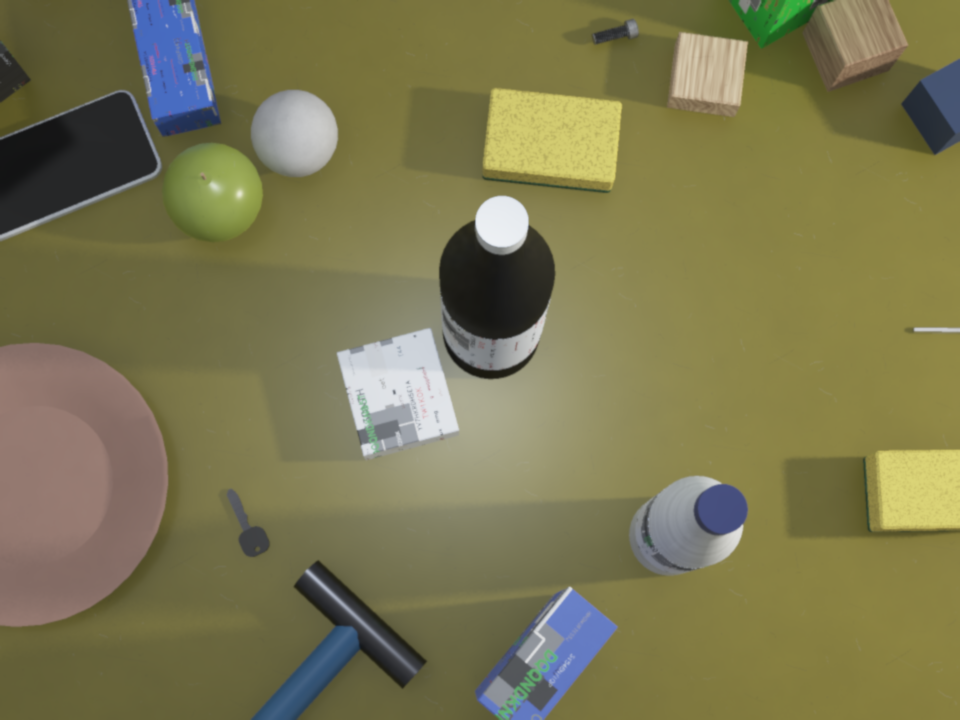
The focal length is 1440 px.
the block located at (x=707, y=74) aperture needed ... 0.056 m
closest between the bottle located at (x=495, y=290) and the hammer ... the bottle
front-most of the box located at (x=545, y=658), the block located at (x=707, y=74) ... the box
